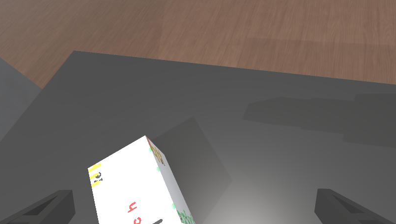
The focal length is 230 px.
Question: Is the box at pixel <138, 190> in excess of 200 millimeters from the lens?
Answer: No.

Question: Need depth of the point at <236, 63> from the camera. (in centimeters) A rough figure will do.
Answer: 125 centimeters.

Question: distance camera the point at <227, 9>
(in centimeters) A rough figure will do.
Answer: 153 centimeters.

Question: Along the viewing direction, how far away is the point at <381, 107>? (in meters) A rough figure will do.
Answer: 0.18 meters.

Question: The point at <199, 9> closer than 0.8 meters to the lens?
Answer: No.

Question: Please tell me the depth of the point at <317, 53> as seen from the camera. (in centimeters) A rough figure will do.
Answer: 116 centimeters.

